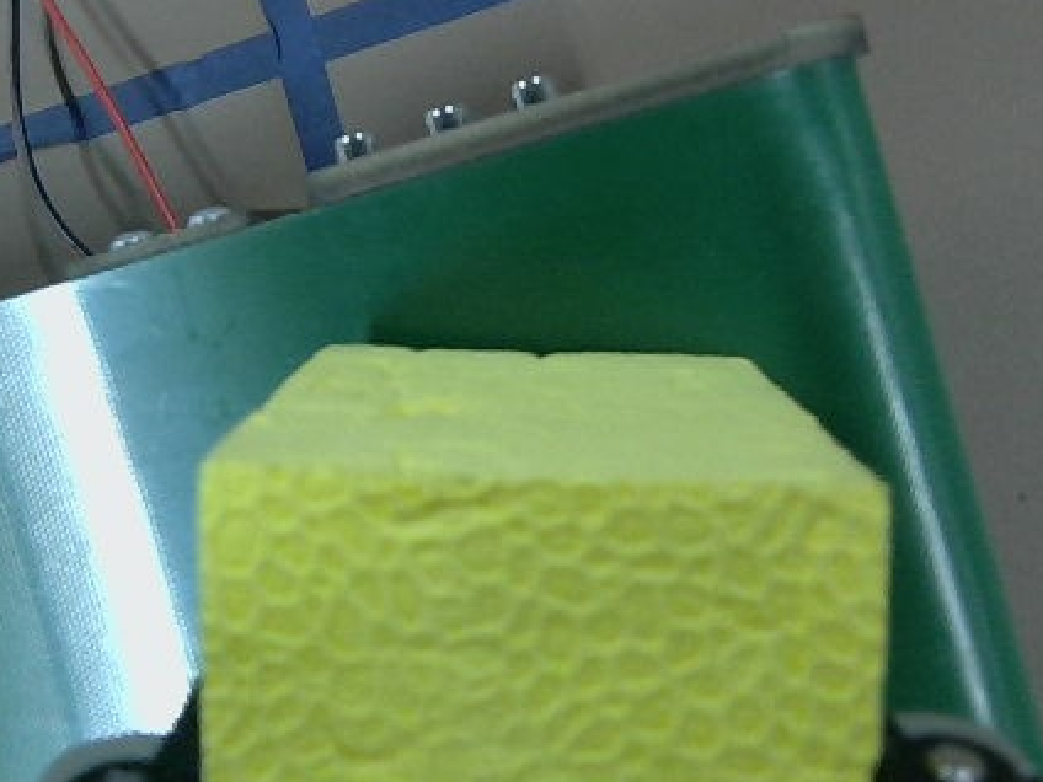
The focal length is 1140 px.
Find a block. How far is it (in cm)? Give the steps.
Position in the image: (517, 591)
Edge pixels: (202, 586), (884, 586)
Size in pixels = 884 - 202 = 682 px
Real size ≈ 6.7 cm
Depth = focal length * real size / size in pixels = 1140 * 6.7 / 682 = 11.2 cm
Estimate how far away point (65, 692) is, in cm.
18.0
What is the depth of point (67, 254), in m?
0.256
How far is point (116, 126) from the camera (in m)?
0.249
